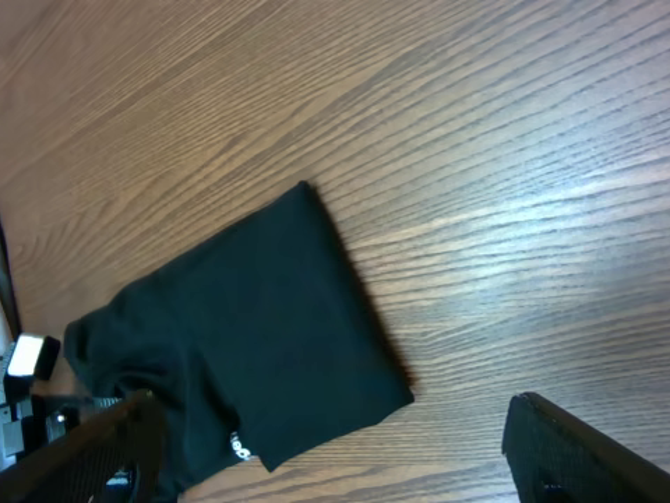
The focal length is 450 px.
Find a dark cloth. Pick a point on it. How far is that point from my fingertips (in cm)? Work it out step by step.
Where the fingertips would meet: at (332, 416), depth: about 9.5 cm
Dark cloth: at (243, 333), depth: about 36.7 cm
Ahead = object depth - fingertip depth = 36.7 - 9.5 = 27.2 cm
Right of the fingertips: about -7.3 cm
Down from the fingertips: about 3.3 cm
Straight-line distance = sqrt(ahead^2 + right^2 + down^2) = sqrt(27.2^2 + (-7.3)^2 + 3.3^2) = 28.4 cm
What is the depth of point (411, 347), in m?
0.320
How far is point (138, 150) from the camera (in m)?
0.455
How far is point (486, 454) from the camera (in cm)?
29.6
